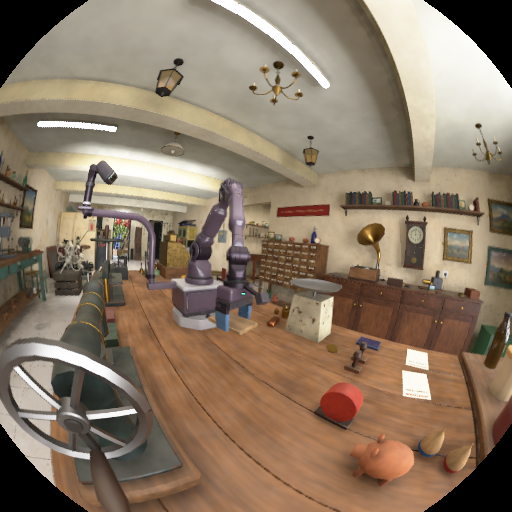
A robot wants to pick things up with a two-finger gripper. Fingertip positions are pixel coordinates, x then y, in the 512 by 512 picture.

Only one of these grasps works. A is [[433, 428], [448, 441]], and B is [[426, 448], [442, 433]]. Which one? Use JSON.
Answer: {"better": "B", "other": "slips"}

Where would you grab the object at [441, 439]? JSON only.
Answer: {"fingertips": [[428, 432], [442, 446]]}

